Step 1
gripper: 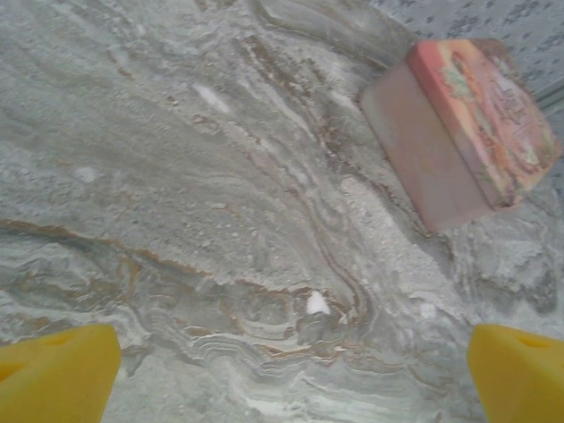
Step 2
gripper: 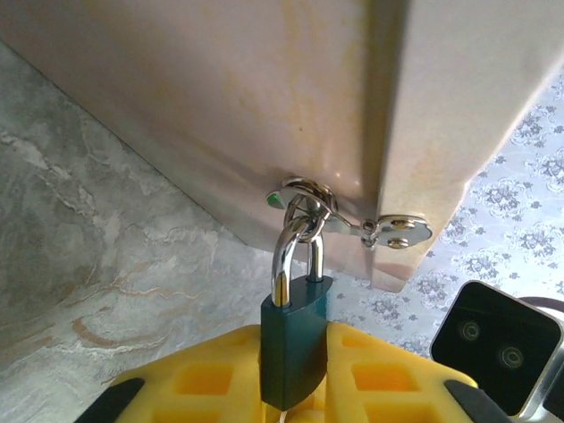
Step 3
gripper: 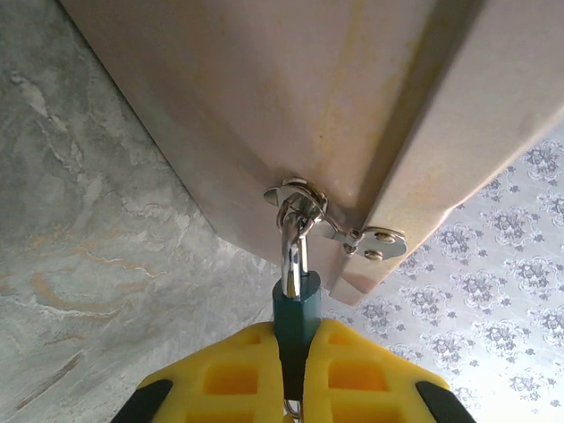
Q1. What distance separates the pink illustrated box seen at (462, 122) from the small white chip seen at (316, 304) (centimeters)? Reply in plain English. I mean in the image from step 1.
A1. approx 20.9cm

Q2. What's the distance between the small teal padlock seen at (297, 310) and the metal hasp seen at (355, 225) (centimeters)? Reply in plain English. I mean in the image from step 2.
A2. Just about 2.6cm.

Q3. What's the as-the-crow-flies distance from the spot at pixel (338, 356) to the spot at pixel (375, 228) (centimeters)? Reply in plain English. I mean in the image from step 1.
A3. I get 12.5cm.

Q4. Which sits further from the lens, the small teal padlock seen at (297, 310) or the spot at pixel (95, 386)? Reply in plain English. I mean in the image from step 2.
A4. The spot at pixel (95, 386) sits farther back.

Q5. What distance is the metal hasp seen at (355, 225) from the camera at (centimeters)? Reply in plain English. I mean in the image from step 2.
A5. I'd say 8.8cm.

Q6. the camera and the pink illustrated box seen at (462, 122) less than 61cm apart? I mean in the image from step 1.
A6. yep

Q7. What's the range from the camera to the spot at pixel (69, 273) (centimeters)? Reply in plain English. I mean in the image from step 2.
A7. Maybe 9.1cm.

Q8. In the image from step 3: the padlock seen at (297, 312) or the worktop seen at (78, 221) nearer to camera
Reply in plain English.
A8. The padlock, by the look of it.

